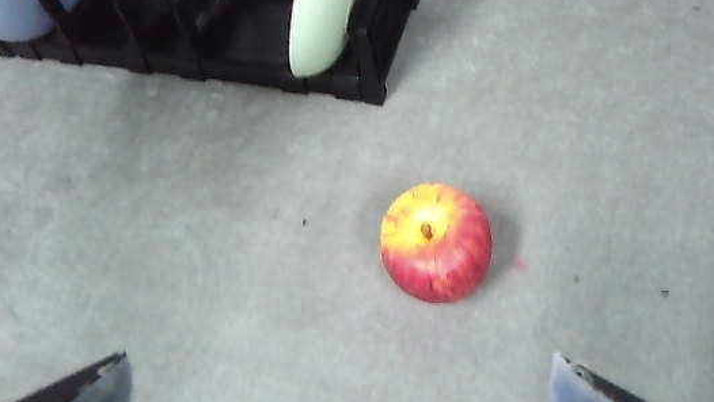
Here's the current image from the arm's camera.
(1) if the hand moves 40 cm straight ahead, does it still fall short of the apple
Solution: No
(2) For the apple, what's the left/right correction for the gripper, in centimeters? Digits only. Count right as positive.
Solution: +4.9
